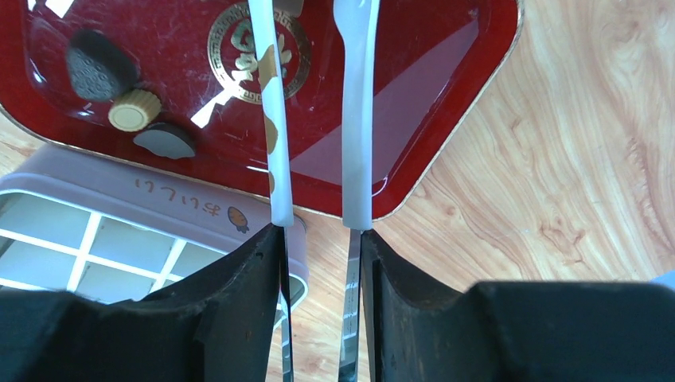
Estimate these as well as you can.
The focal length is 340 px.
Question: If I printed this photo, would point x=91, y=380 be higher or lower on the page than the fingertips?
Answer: lower

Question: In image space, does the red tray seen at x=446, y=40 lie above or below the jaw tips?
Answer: above

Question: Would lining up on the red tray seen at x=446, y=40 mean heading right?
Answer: yes

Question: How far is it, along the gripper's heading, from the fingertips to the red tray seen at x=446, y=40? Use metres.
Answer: 0.107 m

